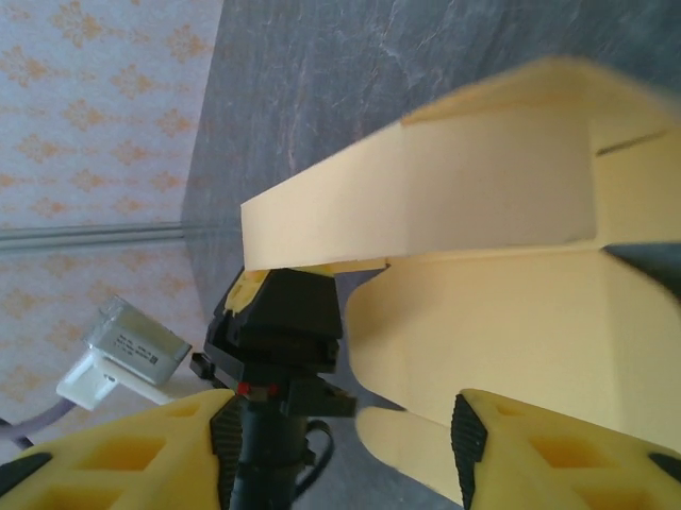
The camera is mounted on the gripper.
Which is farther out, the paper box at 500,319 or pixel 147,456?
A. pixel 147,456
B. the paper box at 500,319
B.

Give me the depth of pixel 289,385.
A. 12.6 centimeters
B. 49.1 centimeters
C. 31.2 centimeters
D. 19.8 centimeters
D.

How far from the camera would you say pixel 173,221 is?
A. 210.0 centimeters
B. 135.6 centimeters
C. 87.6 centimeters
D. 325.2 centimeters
C.

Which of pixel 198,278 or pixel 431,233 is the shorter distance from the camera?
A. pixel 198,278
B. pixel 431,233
B.

